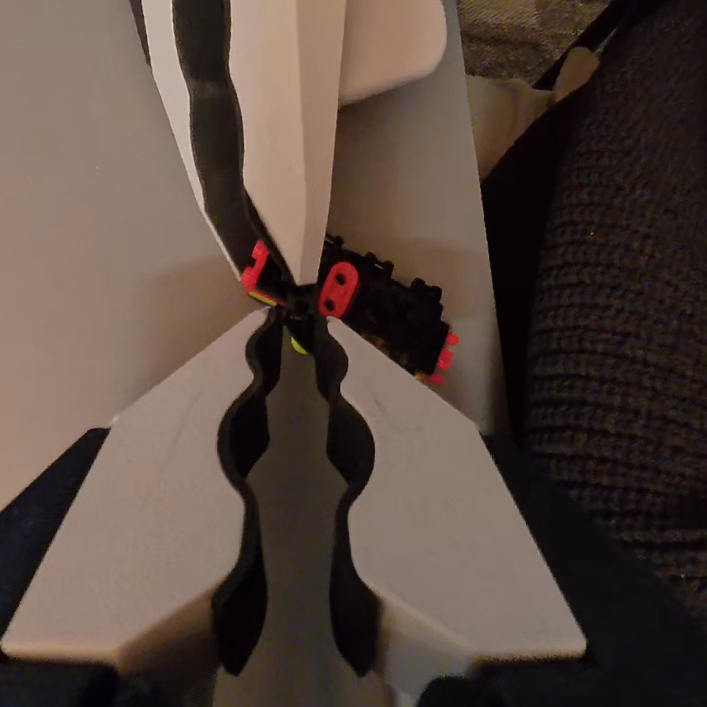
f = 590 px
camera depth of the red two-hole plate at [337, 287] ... 6.1 inches
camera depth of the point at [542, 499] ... 3.3 inches
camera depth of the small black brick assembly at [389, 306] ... 6.4 inches
